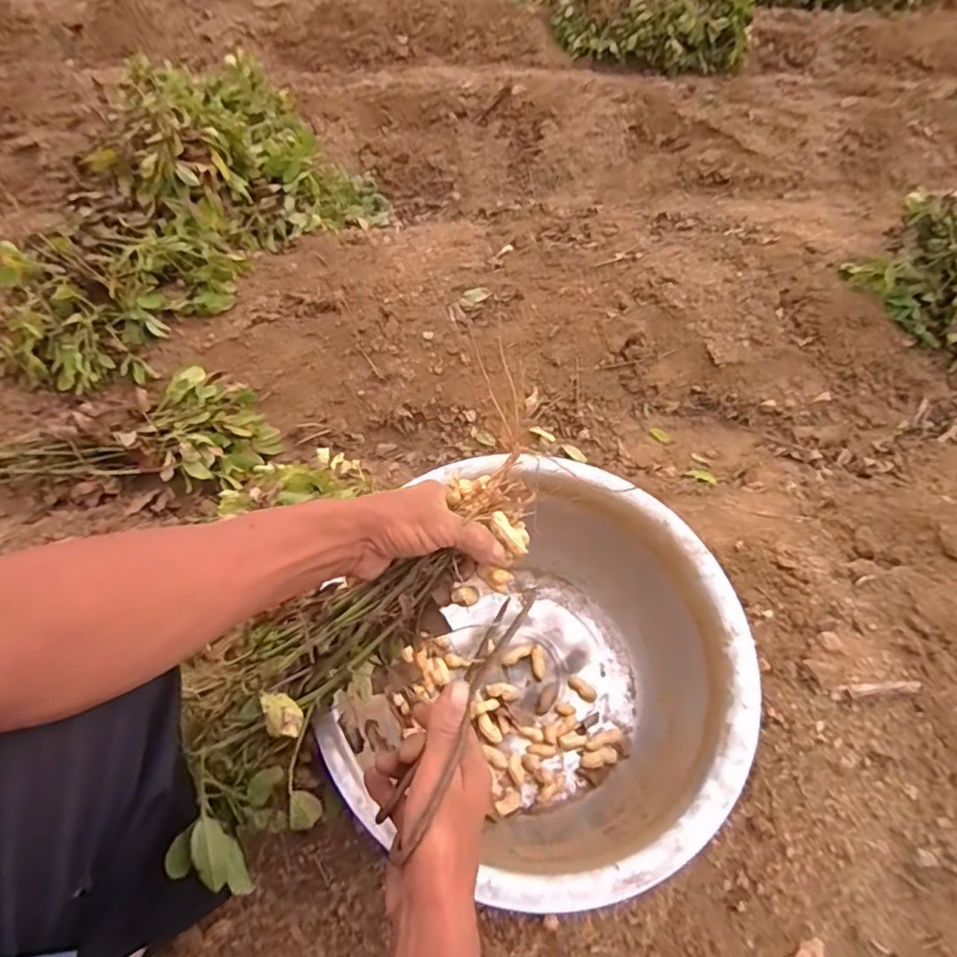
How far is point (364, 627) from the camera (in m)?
0.412
